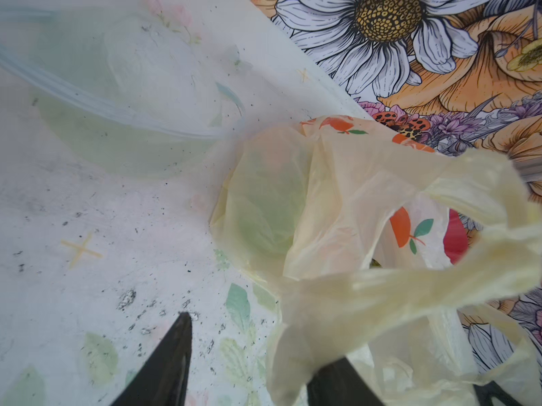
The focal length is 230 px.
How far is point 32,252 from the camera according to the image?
0.17m

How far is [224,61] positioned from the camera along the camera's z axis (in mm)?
325

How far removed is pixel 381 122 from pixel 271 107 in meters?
0.36

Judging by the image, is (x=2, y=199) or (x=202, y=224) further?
(x=202, y=224)

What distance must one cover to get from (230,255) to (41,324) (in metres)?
0.18

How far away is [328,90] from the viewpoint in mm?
477

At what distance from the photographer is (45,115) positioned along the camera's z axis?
0.19m

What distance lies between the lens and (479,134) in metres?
0.60

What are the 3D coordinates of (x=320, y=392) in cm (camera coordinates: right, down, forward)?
(1.4, 5.1, 6.9)

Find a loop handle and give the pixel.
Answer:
(424,281)

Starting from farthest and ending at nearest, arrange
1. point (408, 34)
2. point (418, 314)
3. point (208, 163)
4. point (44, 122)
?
point (408, 34) > point (208, 163) > point (44, 122) > point (418, 314)

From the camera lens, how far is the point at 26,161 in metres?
0.17

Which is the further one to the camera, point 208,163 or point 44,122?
point 208,163

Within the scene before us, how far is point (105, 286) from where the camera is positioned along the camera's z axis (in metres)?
0.20

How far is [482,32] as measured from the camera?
39.5 centimetres

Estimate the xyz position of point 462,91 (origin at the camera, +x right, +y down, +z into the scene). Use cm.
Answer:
(38.2, -21.1, 49.5)

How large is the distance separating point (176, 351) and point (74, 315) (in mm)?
180

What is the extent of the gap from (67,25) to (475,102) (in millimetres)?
699
